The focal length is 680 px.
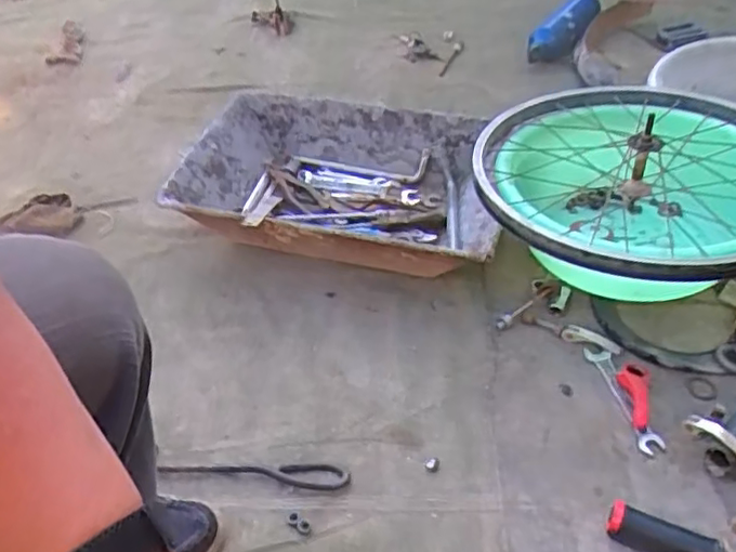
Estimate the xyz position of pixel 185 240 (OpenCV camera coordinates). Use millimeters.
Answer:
(-288, -56, 1053)

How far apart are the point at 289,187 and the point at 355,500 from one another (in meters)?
0.529

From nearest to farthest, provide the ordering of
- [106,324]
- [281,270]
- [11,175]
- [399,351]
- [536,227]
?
1. [106,324]
2. [536,227]
3. [399,351]
4. [281,270]
5. [11,175]

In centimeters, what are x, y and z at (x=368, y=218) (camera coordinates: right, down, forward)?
(0.0, -8.6, 100.6)

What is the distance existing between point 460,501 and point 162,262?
56.2cm

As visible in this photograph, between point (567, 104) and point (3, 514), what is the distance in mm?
897

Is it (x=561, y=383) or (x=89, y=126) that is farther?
(x=89, y=126)

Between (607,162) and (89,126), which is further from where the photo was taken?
(89,126)

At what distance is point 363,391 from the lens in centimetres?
83.7

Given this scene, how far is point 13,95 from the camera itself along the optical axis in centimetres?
144.9

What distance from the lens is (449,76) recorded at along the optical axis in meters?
1.310

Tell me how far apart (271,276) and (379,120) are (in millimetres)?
319

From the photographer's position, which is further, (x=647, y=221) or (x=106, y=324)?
(x=647, y=221)

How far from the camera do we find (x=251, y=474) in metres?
0.770

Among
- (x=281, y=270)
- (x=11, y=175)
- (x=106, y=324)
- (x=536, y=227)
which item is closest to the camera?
(x=106, y=324)

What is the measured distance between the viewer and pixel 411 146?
108.2 cm

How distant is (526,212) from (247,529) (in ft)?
1.588

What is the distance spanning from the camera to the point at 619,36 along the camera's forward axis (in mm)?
1223

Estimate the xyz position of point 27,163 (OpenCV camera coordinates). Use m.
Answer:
(-0.650, -0.214, 1.253)

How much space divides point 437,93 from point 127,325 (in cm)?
95.9

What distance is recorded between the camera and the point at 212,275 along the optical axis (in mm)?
990

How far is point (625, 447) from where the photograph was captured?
0.765 m

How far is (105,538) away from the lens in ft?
0.827
